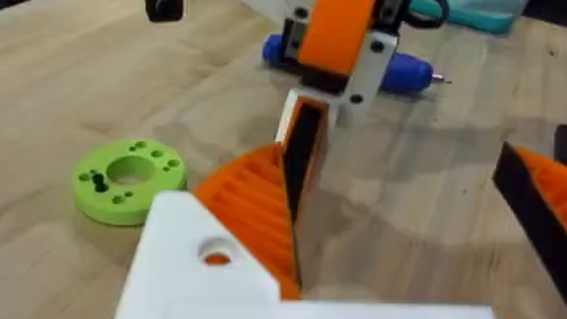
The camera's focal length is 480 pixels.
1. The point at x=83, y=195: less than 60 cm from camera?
Yes.
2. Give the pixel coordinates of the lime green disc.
x=127, y=179
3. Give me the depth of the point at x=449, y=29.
About 77.1 cm.
